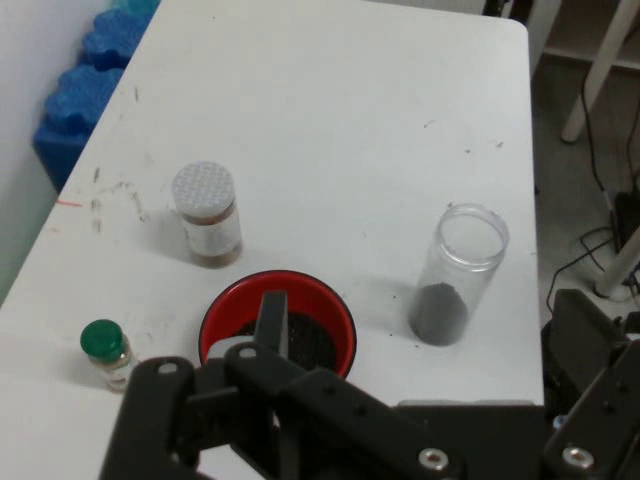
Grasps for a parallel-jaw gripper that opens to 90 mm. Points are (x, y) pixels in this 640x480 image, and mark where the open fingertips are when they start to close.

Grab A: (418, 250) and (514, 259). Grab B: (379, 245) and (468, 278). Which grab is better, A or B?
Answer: A

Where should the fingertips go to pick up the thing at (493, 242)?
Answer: [[422, 236], [510, 270]]

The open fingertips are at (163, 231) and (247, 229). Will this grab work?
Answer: No

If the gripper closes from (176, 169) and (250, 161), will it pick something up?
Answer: No

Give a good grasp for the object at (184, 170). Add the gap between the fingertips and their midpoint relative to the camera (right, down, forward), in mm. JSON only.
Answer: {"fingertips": [[166, 210], [245, 195]], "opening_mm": 86, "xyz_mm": [-126, -40, 662]}

